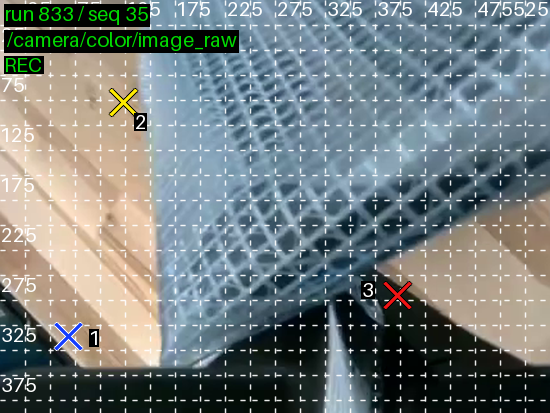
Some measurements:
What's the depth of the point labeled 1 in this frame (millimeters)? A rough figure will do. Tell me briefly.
320 mm from the camera.
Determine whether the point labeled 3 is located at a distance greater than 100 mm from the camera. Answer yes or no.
no
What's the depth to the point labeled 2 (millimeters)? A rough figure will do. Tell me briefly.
It's roughly 263 mm from the lens.
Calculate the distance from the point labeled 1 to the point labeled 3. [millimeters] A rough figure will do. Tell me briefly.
Straight line: 309 mm.
